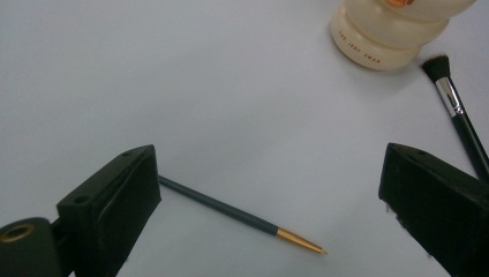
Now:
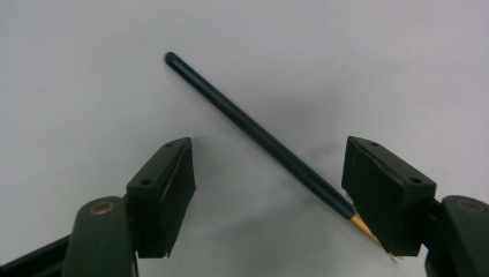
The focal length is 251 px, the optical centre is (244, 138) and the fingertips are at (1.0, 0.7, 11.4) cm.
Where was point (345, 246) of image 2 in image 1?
[284, 258]
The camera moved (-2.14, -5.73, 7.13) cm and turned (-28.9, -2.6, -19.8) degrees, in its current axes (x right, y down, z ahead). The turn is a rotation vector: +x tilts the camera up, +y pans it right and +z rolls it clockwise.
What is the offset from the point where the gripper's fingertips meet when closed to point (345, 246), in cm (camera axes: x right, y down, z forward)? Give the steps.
In image 1: (284, 258)
Lens distortion: small
With the camera's turn undone = (284, 258) rotated by (28.9, 2.6, 19.8) degrees = (273, 133)
Shift in y = 133 − 246 = -113 px
Pixels from centre = 133 − 138 = -5 px
Depth = (focal length × move down − pixels from centre × move ahead) / shift = (251 × (-5.73) − (-5) × 7.13) / (-113) = (-1438.23 − (-35.65)) / (-113) = -1402.58 / (-113) = 12.4 cm
Right of the camera = (x − centre x) × depth / focal length = (345 − 244) × 12.4 / 251 = 5.0 cm
Down from the camera = (y − centre y) × depth / focal length = (246 − 138) × 12.4 / 251 = 5.3 cm
From the fingertips = (right, down, depth) − fingertips = (5.0, 5.3, 12.4) − (1.0, 0.7, 11.4) = (4.0, 4.6, 1.0) cm
Between the fingers? no
